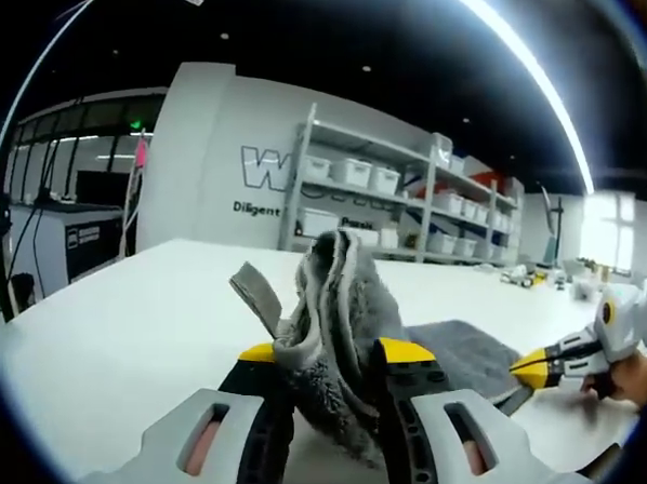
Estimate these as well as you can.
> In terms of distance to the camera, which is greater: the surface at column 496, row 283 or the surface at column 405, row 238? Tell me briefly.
Farther: the surface at column 405, row 238
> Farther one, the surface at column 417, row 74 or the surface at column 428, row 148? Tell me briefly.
Looks like the surface at column 428, row 148.
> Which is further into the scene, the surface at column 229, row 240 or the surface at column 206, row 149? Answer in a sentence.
The surface at column 229, row 240 is further.
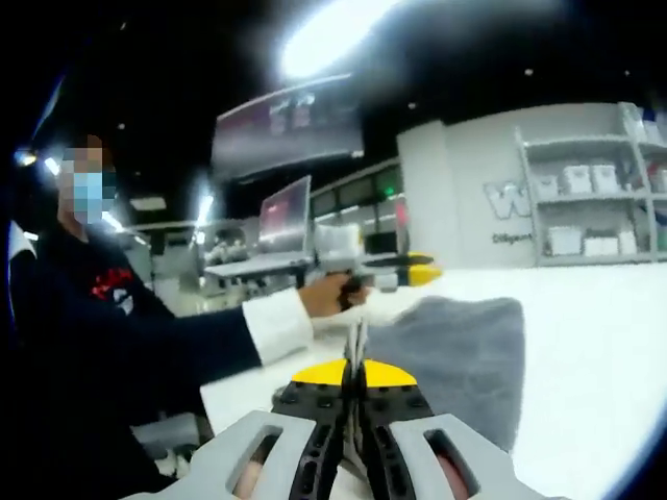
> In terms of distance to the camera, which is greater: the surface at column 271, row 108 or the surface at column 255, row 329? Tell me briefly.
Farther: the surface at column 271, row 108
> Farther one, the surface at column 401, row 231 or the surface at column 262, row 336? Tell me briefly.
Looks like the surface at column 401, row 231.
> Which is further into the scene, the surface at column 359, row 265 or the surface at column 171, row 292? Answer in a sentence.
The surface at column 171, row 292 is further.
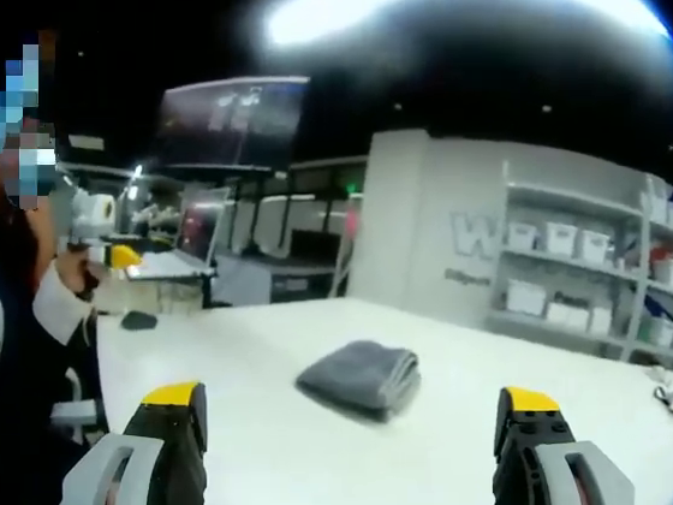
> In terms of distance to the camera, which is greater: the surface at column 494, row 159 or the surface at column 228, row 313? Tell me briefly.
Farther: the surface at column 494, row 159
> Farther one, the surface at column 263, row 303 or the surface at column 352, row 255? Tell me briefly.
Looks like the surface at column 352, row 255.
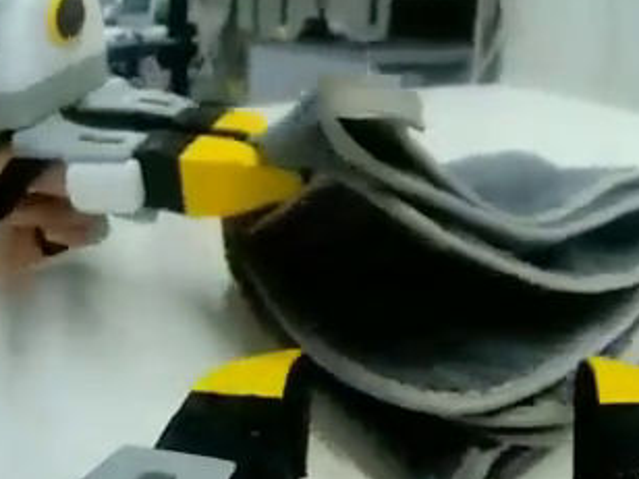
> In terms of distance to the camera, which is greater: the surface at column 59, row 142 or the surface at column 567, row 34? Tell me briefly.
Farther: the surface at column 567, row 34
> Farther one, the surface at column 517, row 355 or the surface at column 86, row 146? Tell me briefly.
Looks like the surface at column 86, row 146.
